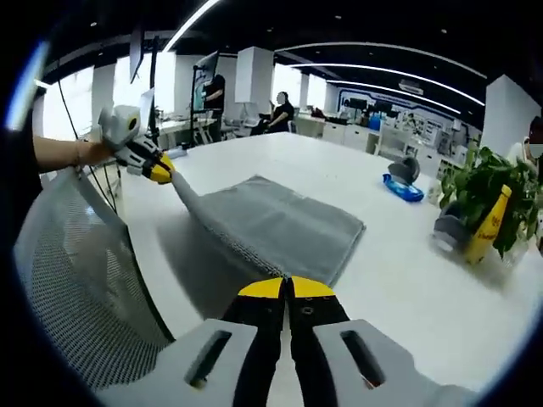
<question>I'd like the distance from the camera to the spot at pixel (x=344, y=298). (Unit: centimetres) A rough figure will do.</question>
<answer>22 cm</answer>
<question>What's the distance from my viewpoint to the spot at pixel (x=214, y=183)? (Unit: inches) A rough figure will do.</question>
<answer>20 in</answer>
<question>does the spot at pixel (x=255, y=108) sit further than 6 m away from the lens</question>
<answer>nope</answer>
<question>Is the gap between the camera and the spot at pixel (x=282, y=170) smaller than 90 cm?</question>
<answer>yep</answer>
